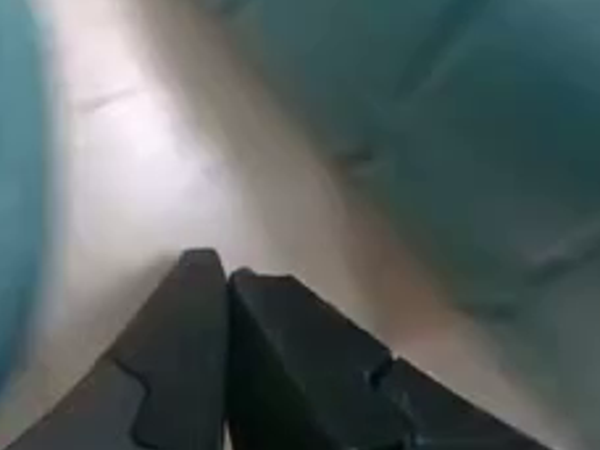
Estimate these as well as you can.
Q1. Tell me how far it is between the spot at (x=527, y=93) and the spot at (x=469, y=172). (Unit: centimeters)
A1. 1.4 cm

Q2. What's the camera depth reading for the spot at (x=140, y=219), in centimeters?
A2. 11.1 cm

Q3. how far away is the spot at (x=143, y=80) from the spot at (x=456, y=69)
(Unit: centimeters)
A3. 4.4 cm

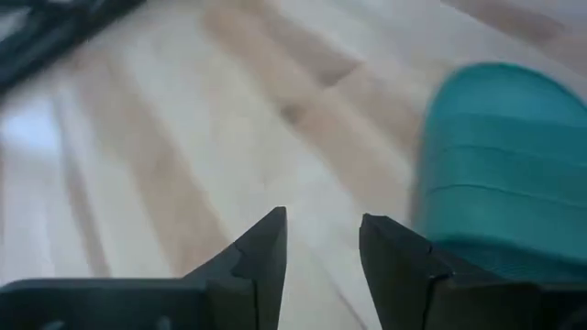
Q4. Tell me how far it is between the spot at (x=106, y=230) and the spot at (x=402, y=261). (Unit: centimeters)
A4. 25.2 cm

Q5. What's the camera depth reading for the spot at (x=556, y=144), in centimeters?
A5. 17.6 cm

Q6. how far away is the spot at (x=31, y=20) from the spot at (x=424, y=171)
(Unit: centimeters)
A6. 49.0 cm

